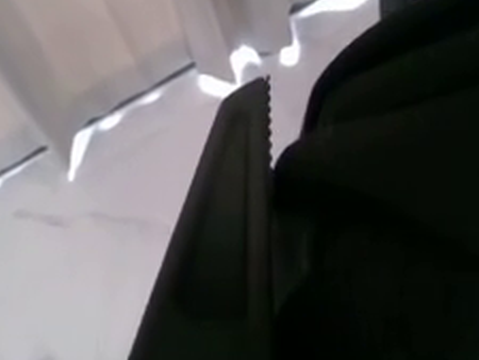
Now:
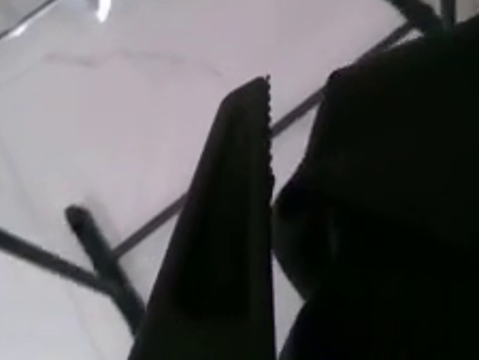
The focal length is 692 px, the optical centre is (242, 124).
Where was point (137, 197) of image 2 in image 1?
out of view
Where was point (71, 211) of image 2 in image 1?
out of view
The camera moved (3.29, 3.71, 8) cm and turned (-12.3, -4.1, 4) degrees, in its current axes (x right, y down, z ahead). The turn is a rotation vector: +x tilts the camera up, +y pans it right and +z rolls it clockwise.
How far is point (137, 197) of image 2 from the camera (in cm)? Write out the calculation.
Match in image 1: out of view, so can't triangulate
Depth ≈ 124.6 cm
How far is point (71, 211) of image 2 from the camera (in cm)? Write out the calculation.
Match in image 1: out of view, so can't triangulate
Depth ≈ 124.3 cm
